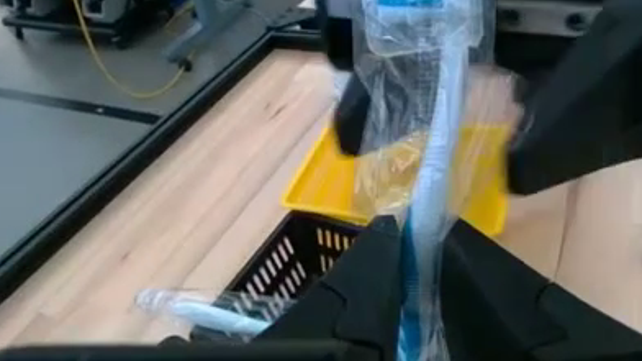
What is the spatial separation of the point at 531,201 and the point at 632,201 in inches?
3.01

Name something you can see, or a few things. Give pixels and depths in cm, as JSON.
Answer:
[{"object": "wrapped blue toothbrush", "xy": [408, 0], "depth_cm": 9.6}]

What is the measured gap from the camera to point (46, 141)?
2308 millimetres

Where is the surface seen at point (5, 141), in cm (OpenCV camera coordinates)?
(-132.6, -16.7, 235.9)

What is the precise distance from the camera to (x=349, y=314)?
0.07 m

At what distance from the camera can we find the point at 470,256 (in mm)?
84

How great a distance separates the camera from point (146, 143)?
543 millimetres

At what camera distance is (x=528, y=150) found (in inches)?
3.96

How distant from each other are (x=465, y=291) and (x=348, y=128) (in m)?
0.06

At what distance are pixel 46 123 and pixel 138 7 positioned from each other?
94.2 centimetres

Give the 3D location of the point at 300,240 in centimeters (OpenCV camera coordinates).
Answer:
(-1.3, 4.1, 37.2)

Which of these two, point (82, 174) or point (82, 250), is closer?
point (82, 250)

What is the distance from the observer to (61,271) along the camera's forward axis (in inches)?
17.59

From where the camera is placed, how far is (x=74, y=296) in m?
0.42

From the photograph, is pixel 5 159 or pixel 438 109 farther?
pixel 5 159

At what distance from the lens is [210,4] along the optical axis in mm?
2905

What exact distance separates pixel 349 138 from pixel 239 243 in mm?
324

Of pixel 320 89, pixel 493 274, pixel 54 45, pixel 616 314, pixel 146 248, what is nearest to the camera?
pixel 493 274
